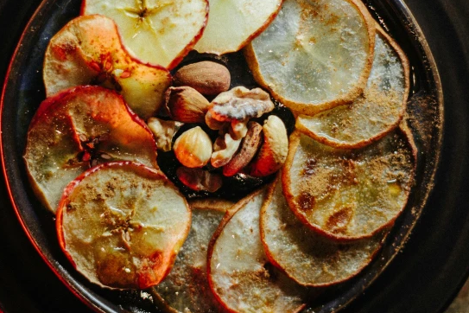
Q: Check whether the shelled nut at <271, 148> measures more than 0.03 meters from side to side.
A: No
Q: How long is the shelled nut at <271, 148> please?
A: 0.030 meters
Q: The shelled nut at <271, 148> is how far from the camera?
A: 0.377 meters
